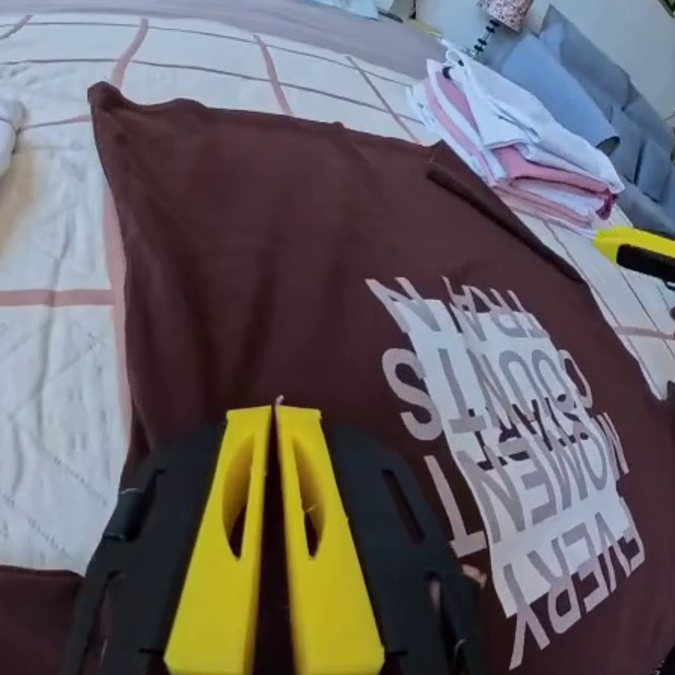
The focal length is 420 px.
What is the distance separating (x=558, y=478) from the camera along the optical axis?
0.272 m

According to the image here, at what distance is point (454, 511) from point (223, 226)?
0.228m

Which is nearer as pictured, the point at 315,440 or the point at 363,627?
the point at 363,627

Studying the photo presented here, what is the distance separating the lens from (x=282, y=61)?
615mm

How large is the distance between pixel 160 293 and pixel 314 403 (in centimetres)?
10.2

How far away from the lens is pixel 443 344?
29.4 centimetres

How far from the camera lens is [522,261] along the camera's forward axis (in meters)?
0.457

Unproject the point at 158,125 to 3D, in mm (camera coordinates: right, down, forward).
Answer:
(-148, -194, 334)

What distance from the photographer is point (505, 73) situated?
2.164m

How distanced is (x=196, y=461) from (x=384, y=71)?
3.126 ft

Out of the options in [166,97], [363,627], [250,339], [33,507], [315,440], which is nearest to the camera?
[363,627]

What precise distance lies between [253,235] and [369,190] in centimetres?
15.5

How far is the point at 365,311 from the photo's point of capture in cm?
28.1

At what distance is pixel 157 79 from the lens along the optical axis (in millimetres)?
422

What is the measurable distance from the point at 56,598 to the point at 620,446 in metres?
0.432

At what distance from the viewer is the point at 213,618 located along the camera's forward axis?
0.058 m

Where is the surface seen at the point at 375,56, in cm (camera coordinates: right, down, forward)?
(11.5, -66.9, 91.2)

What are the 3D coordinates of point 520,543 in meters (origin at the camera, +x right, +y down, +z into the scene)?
(0.115, 0.117, 0.226)

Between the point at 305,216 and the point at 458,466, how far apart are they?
0.210m

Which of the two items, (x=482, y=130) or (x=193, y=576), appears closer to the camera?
(x=193, y=576)

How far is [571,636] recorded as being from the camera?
8.23 inches

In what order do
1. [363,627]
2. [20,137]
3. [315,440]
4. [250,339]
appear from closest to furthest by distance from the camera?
1. [363,627]
2. [315,440]
3. [250,339]
4. [20,137]

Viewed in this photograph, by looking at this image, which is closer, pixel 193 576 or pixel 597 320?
pixel 193 576
